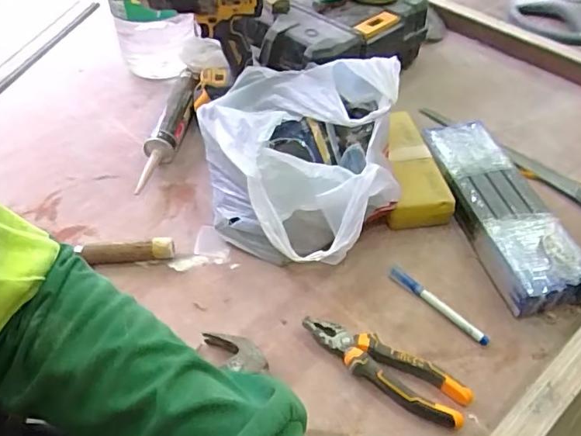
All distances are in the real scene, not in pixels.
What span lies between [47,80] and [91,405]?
89.2 cm

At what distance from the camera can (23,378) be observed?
1.008 feet

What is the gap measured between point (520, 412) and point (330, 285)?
257mm

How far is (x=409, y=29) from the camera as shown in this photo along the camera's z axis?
0.97 meters

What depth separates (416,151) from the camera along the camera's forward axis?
78.2cm

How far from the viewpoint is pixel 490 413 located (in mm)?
553

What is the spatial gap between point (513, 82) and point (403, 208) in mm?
515

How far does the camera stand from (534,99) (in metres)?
1.00

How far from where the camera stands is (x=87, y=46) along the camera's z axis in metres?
1.08

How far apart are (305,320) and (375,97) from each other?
354 millimetres

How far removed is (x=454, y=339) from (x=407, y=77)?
584 mm

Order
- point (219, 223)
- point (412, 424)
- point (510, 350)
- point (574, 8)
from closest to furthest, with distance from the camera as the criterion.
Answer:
1. point (412, 424)
2. point (510, 350)
3. point (219, 223)
4. point (574, 8)

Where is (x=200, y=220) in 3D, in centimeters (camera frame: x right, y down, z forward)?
(-13.0, 0.4, 73.9)

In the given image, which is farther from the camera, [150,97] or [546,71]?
[546,71]

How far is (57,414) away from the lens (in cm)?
30.5

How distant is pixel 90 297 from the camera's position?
1.048 ft

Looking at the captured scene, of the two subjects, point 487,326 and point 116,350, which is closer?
point 116,350

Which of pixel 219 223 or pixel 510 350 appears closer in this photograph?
pixel 510 350

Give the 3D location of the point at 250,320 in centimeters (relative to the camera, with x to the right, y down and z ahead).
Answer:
(-5.0, 12.6, 62.8)

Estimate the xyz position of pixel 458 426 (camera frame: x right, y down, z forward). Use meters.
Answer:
(0.172, 0.212, 0.525)

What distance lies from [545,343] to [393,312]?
178 millimetres

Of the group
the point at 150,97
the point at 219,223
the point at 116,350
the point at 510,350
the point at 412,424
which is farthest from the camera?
the point at 150,97

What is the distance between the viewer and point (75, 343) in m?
0.30
